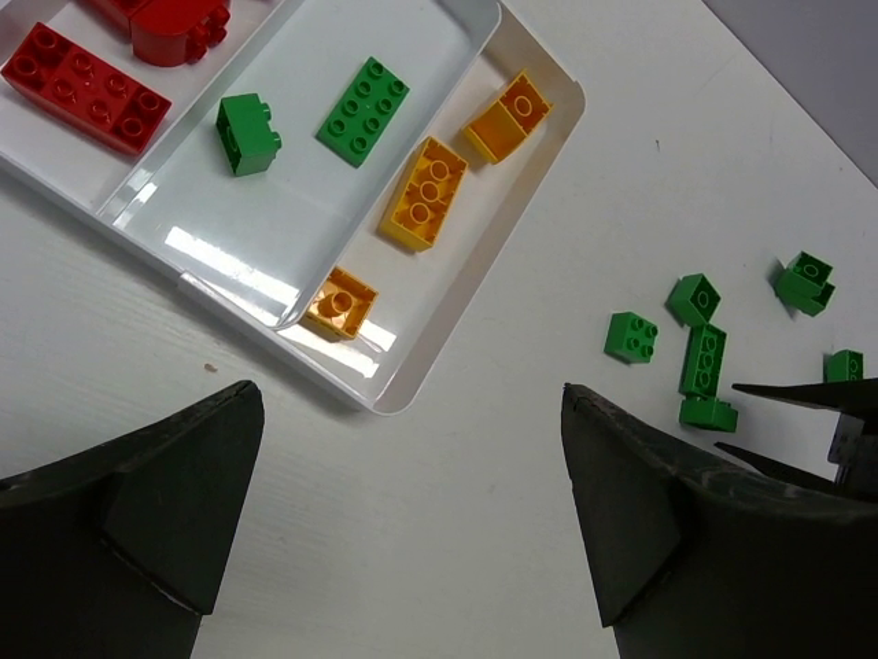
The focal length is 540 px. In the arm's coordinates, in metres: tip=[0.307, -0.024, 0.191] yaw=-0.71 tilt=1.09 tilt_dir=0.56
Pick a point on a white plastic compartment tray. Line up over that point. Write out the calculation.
White plastic compartment tray: pixel (264, 236)
Going straight down, the gripper lands at: (266, 397)
Gap right in the picture ≈ -0.007 m
Gap up in the picture ≈ 0.091 m
Picture right, in the arm's axes = (cos(yaw), sin(yaw)) = (cos(-0.71), sin(-0.71)) = (0.758, -0.652)
Picture up, in the arm's axes = (-sin(yaw), cos(yaw)) = (0.652, 0.758)
Move = gap right · picture right + gap up · picture up = -0.007 · (0.758, -0.652) + 0.091 · (0.652, 0.758) = (0.054, 0.074) m
New position = tip + move = (0.307, -0.024) + (0.054, 0.074) = (0.361, 0.050) m
Distance to move = √(0.054² + 0.074²) = 0.092 m
Lined up to begin with (within 0.02 m)? 0.092 ≥ 0.02, so no
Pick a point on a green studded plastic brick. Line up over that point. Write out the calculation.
Green studded plastic brick: pixel (354, 124)
Going straight down, the gripper lands at: (266, 397)
Gap right in the picture ≈ 0.041 m
Gap up in the picture ≈ 0.164 m
Picture right, in the arm's axes = (cos(yaw), sin(yaw)) = (cos(-0.71), sin(-0.71)) = (0.758, -0.652)
Picture up, in the arm's axes = (-sin(yaw), cos(yaw)) = (0.652, 0.758)
Move = gap right · picture right + gap up · picture up = 0.041 · (0.758, -0.652) + 0.164 · (0.652, 0.758) = (0.138, 0.098) m
New position = tip + move = (0.307, -0.024) + (0.138, 0.098) = (0.445, 0.074) m
Distance to move = √(0.138² + 0.098²) = 0.169 m
Lined up to begin with (within 0.02 m)? 0.169 ≥ 0.02, so no
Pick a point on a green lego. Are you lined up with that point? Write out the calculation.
Green lego: pixel (251, 144)
Going straight down, the gripper lands at: (266, 397)
Gap right in the picture ≈ -0.022 m
Gap up in the picture ≈ 0.129 m
Picture right, in the arm's axes = (cos(yaw), sin(yaw)) = (cos(-0.71), sin(-0.71)) = (0.758, -0.652)
Picture up, in the arm's axes = (-sin(yaw), cos(yaw)) = (0.652, 0.758)
Move = gap right · picture right + gap up · picture up = -0.022 · (0.758, -0.652) + 0.129 · (0.652, 0.758) = (0.067, 0.112) m
New position = tip + move = (0.307, -0.024) + (0.067, 0.112) = (0.374, 0.088) m
Distance to move = √(0.067² + 0.112²) = 0.131 m
Lined up (within 0.02 m)? 0.131 ≥ 0.02, so no
